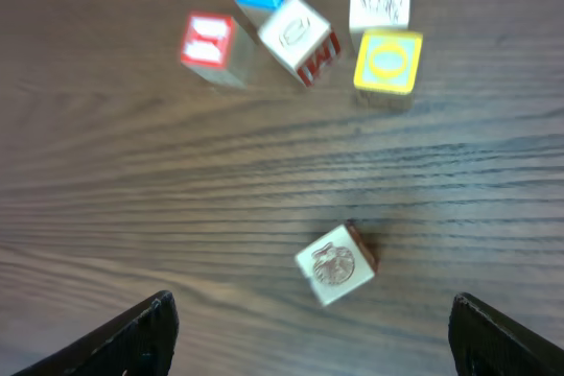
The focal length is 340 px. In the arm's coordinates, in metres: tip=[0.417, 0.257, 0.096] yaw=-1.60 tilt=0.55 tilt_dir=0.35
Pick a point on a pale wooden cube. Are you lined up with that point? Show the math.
Pale wooden cube: at (336, 262)
Where the gripper would land: (344, 269)
Offset right in the picture ≈ -0.003 m
Offset up in the picture ≈ 0.003 m
Picture right, in the arm's axes = (cos(yaw), sin(yaw)) = (cos(-1.60), sin(-1.60)) = (-0.029, -1.000)
Picture up, in the arm's axes = (-sin(yaw), cos(yaw)) = (1.000, -0.029)
Move = offset right × picture right + offset up × picture up = -0.003 × (-0.029, -1.000) + 0.003 × (1.000, -0.029) = (0.003, 0.003) m
Target = tip + move = (0.417, 0.257) + (0.003, 0.003) = (0.420, 0.260) m
Distance to move = √(0.003² + 0.003²) = 0.004 m
Lined up (within 0.02 m)? 0.004 < 0.02, so yes
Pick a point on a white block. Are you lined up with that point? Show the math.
White block: at (394, 19)
Where the gripper would land: (344, 269)
Offset right in the picture ≈ 0.025 m
Offset up in the picture ≈ 0.125 m
Picture right, in the arm's axes = (cos(yaw), sin(yaw)) = (cos(-1.60), sin(-1.60)) = (-0.029, -1.000)
Picture up, in the arm's axes = (-sin(yaw), cos(yaw)) = (1.000, -0.029)
Move = offset right × picture right + offset up × picture up = 0.025 × (-0.029, -1.000) + 0.125 × (1.000, -0.029) = (0.124, -0.029) m
Target = tip + move = (0.417, 0.257) + (0.124, -0.029) = (0.541, 0.228) m
Distance to move = √(0.124² + (-0.029)²) = 0.127 m
Lined up (within 0.02 m)? 0.127 ≥ 0.02, so no
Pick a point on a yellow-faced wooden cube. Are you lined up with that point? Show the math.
Yellow-faced wooden cube: at (390, 52)
Where the gripper would land: (344, 269)
Offset right in the picture ≈ 0.023 m
Offset up in the picture ≈ 0.107 m
Picture right, in the arm's axes = (cos(yaw), sin(yaw)) = (cos(-1.60), sin(-1.60)) = (-0.029, -1.000)
Picture up, in the arm's axes = (-sin(yaw), cos(yaw)) = (1.000, -0.029)
Move = offset right × picture right + offset up × picture up = 0.023 × (-0.029, -1.000) + 0.107 × (1.000, -0.029) = (0.106, -0.026) m
Target = tip + move = (0.417, 0.257) + (0.106, -0.026) = (0.523, 0.231) m
Distance to move = √(0.106² + (-0.026)²) = 0.109 m
Lined up (within 0.02 m)? 0.109 ≥ 0.02, so no
